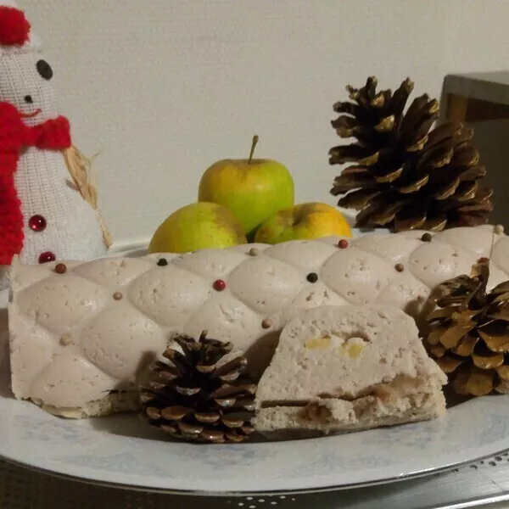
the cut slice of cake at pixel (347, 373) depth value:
45 cm
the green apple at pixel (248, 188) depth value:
59 cm
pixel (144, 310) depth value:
47 cm
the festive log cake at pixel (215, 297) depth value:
48 cm
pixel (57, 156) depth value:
55 cm
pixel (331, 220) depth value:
57 cm
